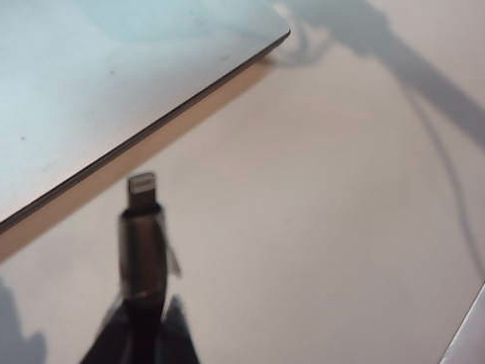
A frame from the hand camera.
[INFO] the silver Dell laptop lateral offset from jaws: 0.067 m to the left
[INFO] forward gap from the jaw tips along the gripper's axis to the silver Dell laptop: 0.160 m
